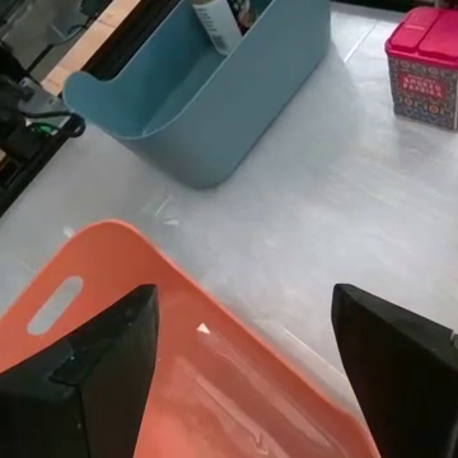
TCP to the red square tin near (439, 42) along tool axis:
0.23 meters
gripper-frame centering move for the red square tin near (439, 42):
right: 0.15 meters, up: 0.08 meters
